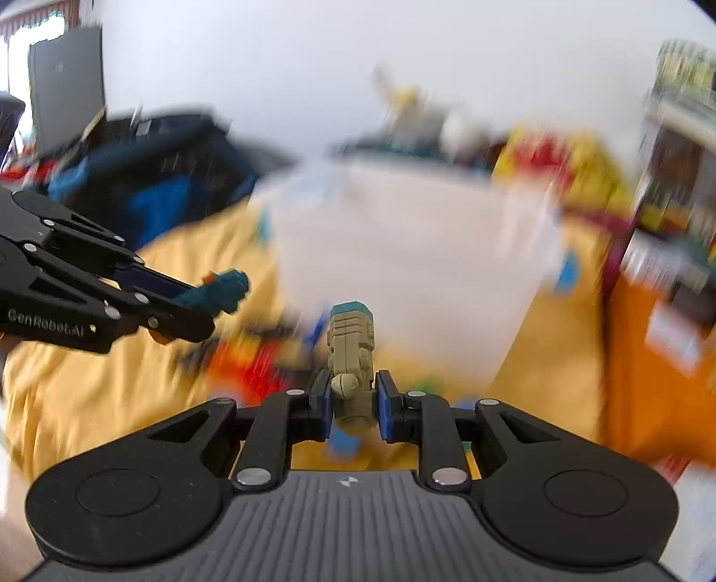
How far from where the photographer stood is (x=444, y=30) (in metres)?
0.540

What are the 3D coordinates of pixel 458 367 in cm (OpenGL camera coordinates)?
(9.4, -6.0, -29.2)

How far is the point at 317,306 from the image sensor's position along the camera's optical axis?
33.1 cm

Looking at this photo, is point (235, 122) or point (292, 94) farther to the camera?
point (235, 122)

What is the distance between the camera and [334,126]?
850mm

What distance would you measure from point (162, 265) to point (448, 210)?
1.242ft

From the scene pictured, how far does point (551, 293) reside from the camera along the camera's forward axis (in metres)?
0.385

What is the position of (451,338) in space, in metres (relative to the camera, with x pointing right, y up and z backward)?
(0.082, -0.031, -0.275)

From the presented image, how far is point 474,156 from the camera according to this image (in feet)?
1.891

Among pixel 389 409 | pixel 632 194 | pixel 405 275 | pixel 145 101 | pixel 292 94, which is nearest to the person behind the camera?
pixel 389 409

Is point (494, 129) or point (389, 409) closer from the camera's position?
point (389, 409)

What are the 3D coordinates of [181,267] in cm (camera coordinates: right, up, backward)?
(-23.2, 4.7, -40.3)

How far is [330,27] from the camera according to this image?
659mm

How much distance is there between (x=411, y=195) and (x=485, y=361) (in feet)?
0.688

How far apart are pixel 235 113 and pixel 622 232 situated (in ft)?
3.817

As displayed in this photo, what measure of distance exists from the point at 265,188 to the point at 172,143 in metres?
0.464

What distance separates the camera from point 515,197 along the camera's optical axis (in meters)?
0.317

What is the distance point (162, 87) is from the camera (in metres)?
1.102

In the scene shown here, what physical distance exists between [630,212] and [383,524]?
1.730 ft

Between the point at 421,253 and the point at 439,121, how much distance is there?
520 mm

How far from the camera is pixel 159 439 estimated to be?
65 millimetres

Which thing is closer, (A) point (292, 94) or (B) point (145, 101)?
(A) point (292, 94)

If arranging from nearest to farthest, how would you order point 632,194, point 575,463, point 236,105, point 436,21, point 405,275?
point 575,463
point 405,275
point 632,194
point 436,21
point 236,105
